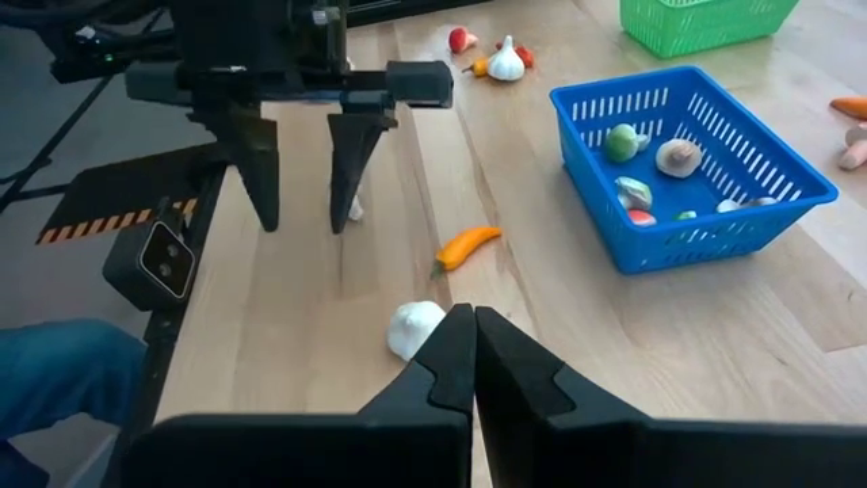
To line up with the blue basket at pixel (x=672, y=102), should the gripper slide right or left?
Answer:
right
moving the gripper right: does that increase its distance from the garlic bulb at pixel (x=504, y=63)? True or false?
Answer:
false
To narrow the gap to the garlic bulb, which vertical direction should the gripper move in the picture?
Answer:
up
